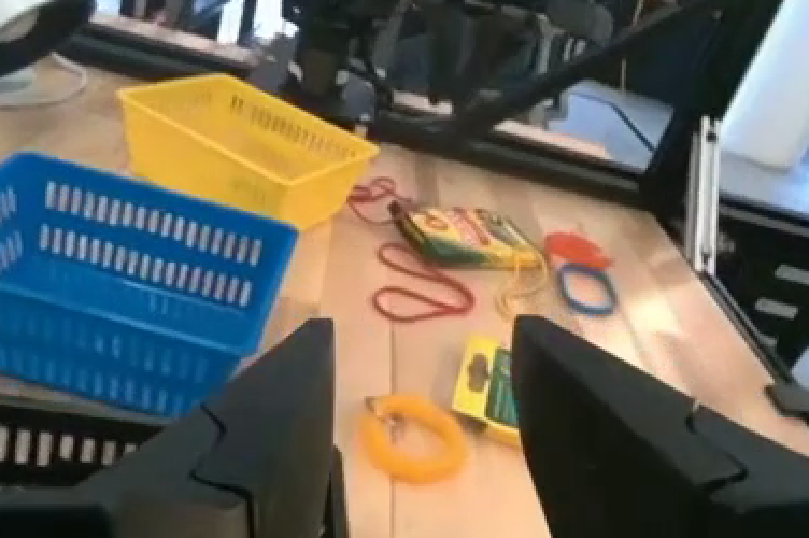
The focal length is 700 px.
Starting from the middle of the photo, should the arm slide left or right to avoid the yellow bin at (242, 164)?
right

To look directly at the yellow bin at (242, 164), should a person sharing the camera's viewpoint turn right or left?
left

